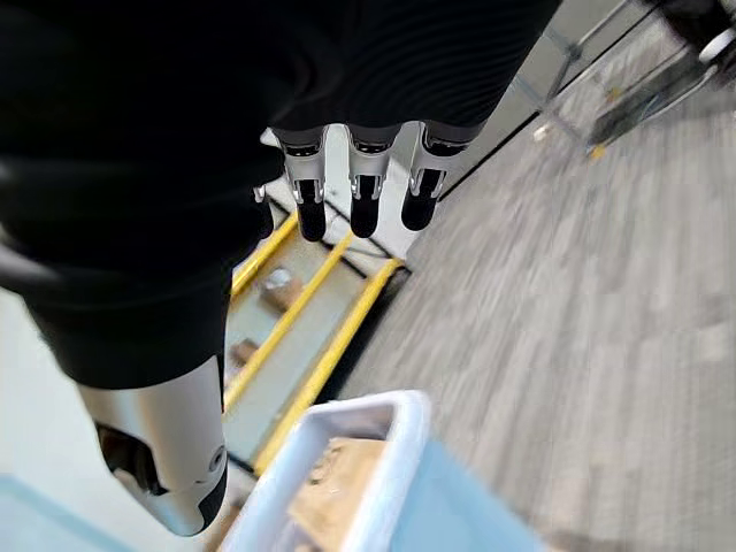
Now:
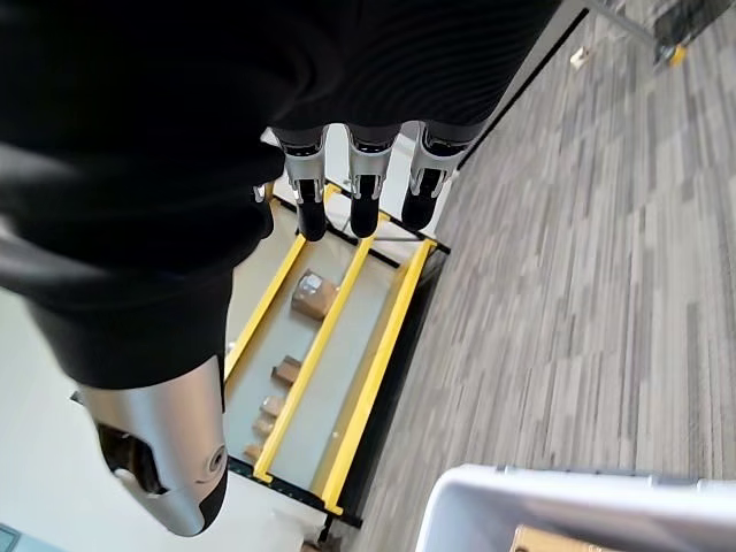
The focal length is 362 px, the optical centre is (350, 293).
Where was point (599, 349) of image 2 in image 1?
[478, 366]
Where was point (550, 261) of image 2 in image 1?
[471, 296]
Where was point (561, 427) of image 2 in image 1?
[438, 421]
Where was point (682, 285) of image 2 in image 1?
[536, 328]
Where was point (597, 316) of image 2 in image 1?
[484, 343]
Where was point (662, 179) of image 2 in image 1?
[554, 248]
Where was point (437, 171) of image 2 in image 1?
on the gripper
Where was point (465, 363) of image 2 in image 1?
[393, 369]
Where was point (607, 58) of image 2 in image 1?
[560, 139]
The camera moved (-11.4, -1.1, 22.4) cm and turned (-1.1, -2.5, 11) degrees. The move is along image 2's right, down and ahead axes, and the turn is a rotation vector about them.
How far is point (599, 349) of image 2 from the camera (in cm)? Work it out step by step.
Match in image 1: (478, 366)
Lens distortion: small
Without the rotation = (478, 366) rotated by (1.1, 2.5, -11) degrees = (507, 332)
Parallax in x = 507 - 599 = -92 px
Pixels from centre = 507 - 350 = 157 px
Depth = (focal length * move right - pixels from centre * move ahead) / parallax = (362 * (-11.4) - 157 * 22.4) / (-92) = (-4126.8 - 3516.8) / (-92) = -7643.6 / (-92) = 83.1 cm
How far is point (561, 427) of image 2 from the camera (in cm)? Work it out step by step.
Match in image 1: (438, 421)
Lens distortion: small
Without the rotation = (438, 421) rotated by (1.1, 2.5, -11) degrees = (477, 394)
Parallax in x = 477 - 561 = -84 px
Pixels from centre = 477 - 350 = 127 px
Depth = (focal length * move right - pixels from centre * move ahead) / parallax = (362 * (-11.4) - 127 * 22.4) / (-84) = (-4126.8 - 2844.8) / (-84) = -6971.6 / (-84) = 83.0 cm
